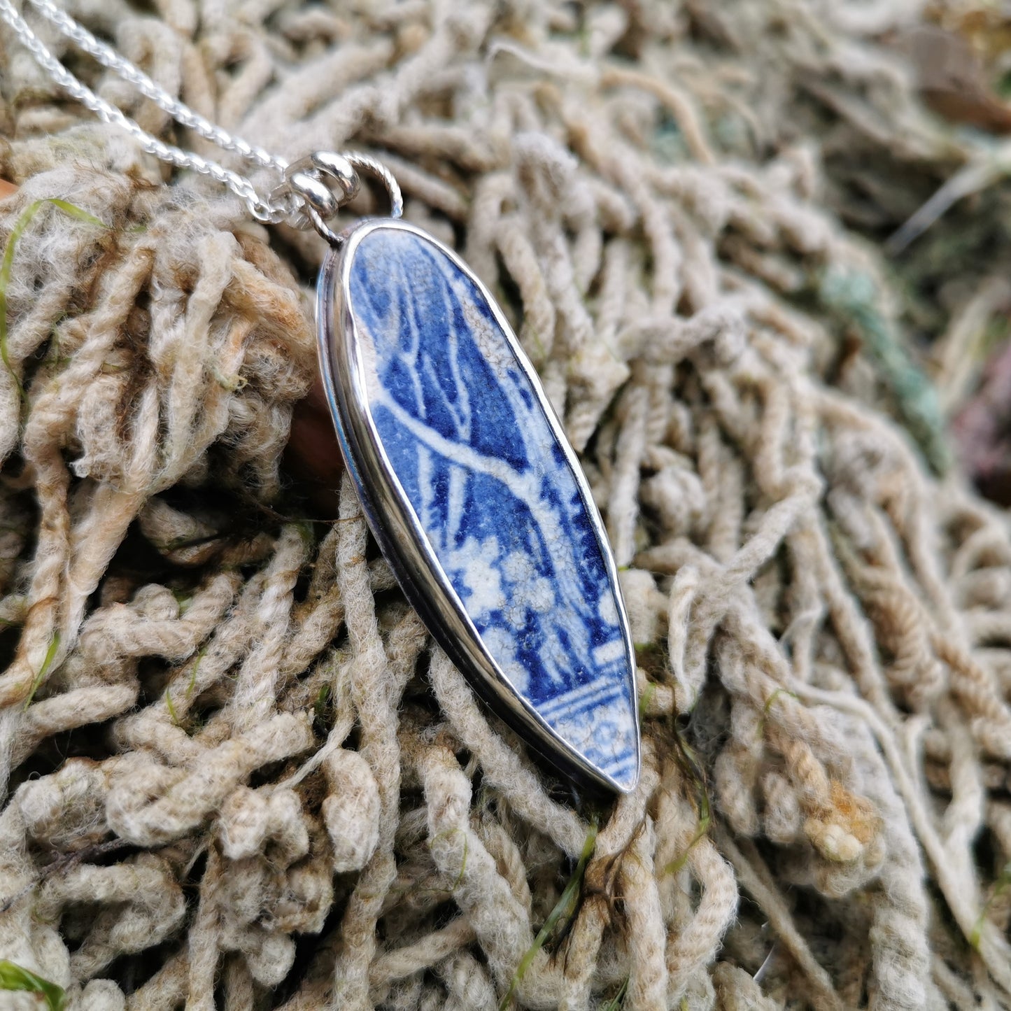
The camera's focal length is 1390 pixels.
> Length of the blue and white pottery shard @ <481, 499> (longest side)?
1.6 inches.
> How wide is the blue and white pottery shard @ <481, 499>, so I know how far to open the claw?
0.6 inches.
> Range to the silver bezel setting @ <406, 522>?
3.5 inches.
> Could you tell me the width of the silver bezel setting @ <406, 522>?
0.5 inches.
